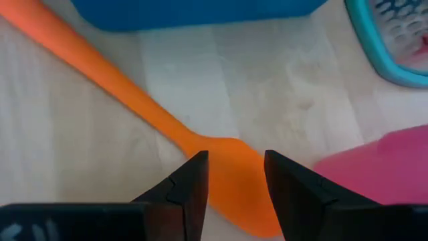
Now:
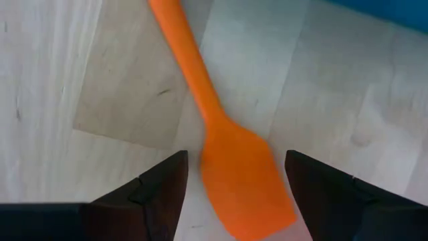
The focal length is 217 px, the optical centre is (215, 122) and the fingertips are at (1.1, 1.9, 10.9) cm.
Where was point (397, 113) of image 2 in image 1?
[315, 74]
